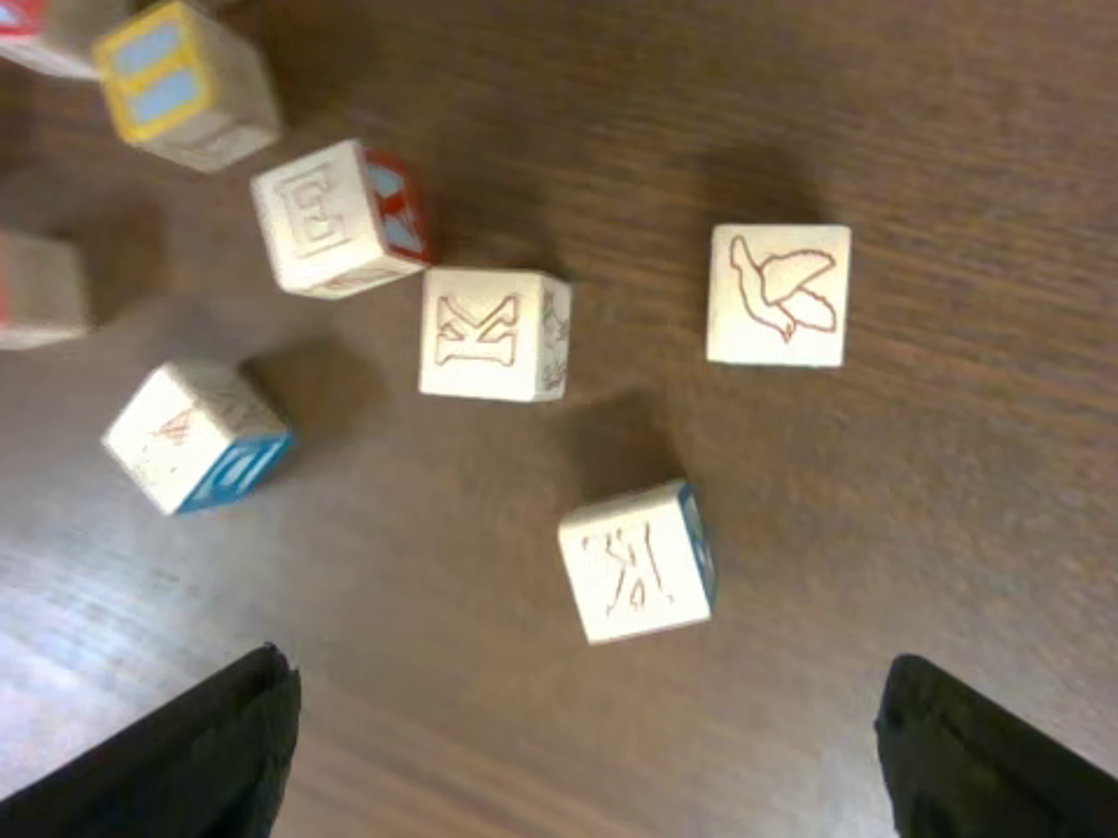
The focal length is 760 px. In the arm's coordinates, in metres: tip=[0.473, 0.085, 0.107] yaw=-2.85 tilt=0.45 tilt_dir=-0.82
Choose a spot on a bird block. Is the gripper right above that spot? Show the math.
Bird block: at (780, 264)
Spot straight below the gripper: (660, 557)
Offset right in the picture ≈ 0.026 m
Offset up in the picture ≈ 0.066 m
Picture right, in the arm's axes = (cos(yaw), sin(yaw)) = (cos(-2.85), sin(-2.85)) = (-0.958, -0.287)
Picture up, in the arm's axes = (-sin(yaw), cos(yaw)) = (0.287, -0.958)
Move = offset right × picture right + offset up × picture up = 0.026 × (-0.958, -0.287) + 0.066 × (0.287, -0.958) = (-0.006, -0.071) m
Goal = tip + move = (0.473, 0.085) + (-0.006, -0.071) = (0.467, 0.014) m
Distance to move = √((-0.006)² + (-0.071)²) = 0.071 m
Lined up (within 0.02 m)? 0.071 ≥ 0.02, so no
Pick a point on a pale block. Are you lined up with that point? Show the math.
Pale block: at (493, 339)
Spot straight below the gripper: (660, 557)
Offset right in the picture ≈ -0.040 m
Offset up in the picture ≈ 0.051 m
Picture right, in the arm's axes = (cos(yaw), sin(yaw)) = (cos(-2.85), sin(-2.85)) = (-0.958, -0.287)
Picture up, in the arm's axes = (-sin(yaw), cos(yaw)) = (0.287, -0.958)
Move = offset right × picture right + offset up × picture up = -0.040 × (-0.958, -0.287) + 0.051 × (0.287, -0.958) = (0.053, -0.037) m
Goal = tip + move = (0.473, 0.085) + (0.053, -0.037) = (0.526, 0.048) m
Distance to move = √(0.053² + (-0.037)²) = 0.065 m
Lined up (within 0.02 m)? 0.065 ≥ 0.02, so no
